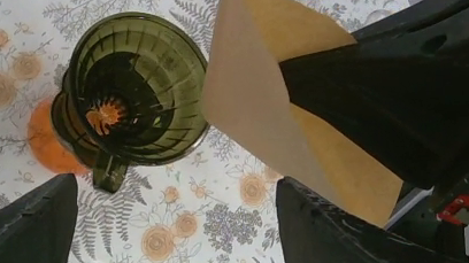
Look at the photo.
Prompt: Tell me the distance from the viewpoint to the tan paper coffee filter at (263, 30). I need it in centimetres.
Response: 17.3 cm

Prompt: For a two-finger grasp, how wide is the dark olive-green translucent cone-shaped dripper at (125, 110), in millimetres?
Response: 122 mm

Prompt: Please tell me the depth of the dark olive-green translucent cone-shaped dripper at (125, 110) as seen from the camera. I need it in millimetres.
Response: 370 mm

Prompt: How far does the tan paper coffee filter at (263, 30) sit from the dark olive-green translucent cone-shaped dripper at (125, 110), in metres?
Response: 0.213 m

